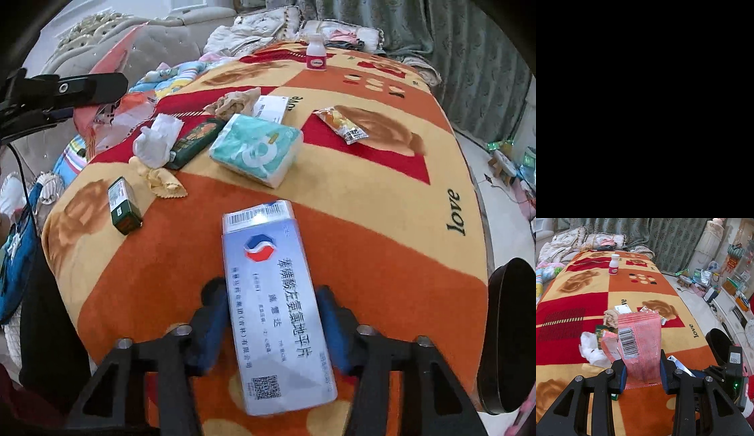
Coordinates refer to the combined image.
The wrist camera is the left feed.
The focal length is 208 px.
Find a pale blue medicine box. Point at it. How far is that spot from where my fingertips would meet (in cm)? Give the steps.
Where the fingertips would meet: pixel (271, 295), depth ≈ 12.9 cm
Pale blue medicine box: pixel (271, 302), depth ≈ 10.5 cm
Ahead = object depth - fingertip depth = 10.5 - 12.9 = -2.4 cm
Right of the fingertips ≈ 0.0 cm
Down from the fingertips ≈ -0.3 cm
Straight-line distance = √(ahead² + right² + down²) = √((-2.4)² + 0.0² + (-0.3)²) = 2.4 cm
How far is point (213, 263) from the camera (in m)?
0.143
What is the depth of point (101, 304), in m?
0.132
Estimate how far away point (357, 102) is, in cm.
25.8
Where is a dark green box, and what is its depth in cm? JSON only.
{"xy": [194, 141], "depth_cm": 21.3}
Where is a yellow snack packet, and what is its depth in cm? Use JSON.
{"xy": [341, 124], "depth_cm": 19.2}
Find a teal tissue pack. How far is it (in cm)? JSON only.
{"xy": [258, 151], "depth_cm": 14.9}
